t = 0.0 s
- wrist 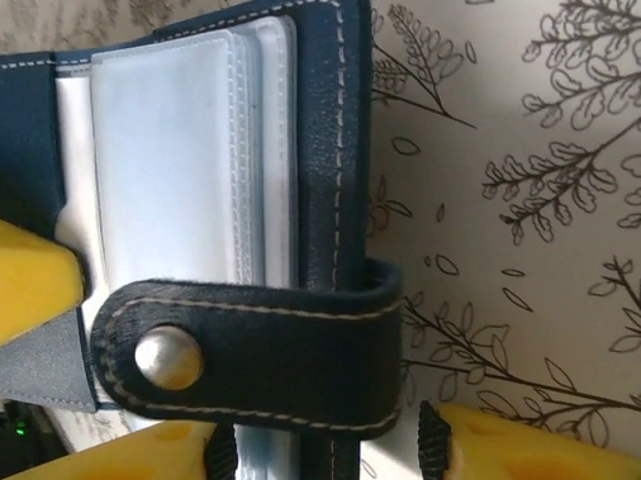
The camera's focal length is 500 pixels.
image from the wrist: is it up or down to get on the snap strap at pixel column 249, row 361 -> up
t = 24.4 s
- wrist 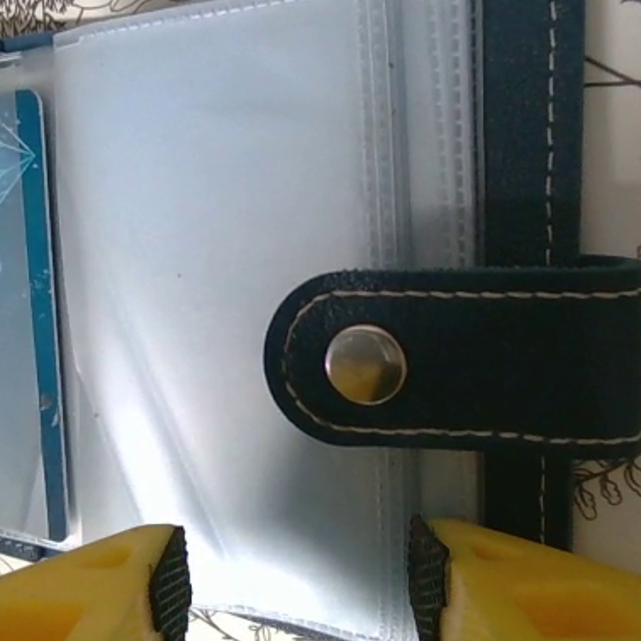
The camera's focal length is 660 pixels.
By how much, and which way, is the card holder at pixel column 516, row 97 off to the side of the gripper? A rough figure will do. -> right 1 inch
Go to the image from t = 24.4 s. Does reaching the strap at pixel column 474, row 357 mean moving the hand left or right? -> right
